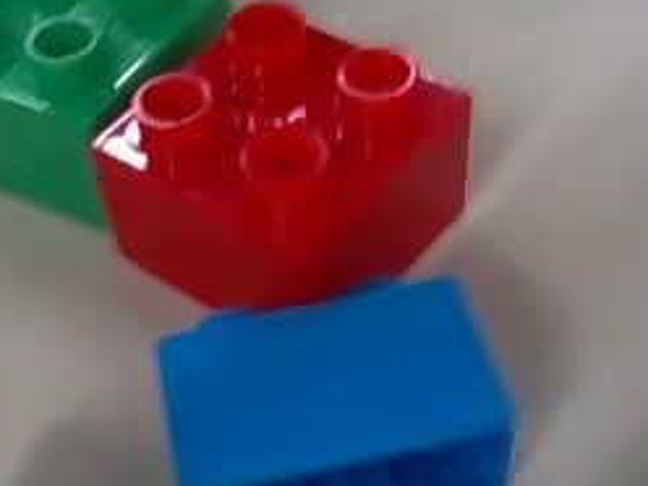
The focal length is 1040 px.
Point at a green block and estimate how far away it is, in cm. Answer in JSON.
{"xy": [50, 56], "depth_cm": 12.2}
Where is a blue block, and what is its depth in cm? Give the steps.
Pixel: (333, 419)
Edge pixels: (169, 452), (504, 378)
Size in the image = √((504 − 169)² + (452 − 378)²) = 343 px
True size ≈ 3.1 cm
Depth = focal length × true size ÷ size in the image = 1040 × 3.1 ÷ 343 = 9.4 cm
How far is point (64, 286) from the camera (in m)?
0.129
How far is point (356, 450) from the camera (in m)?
0.093
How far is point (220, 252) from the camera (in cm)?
11.0
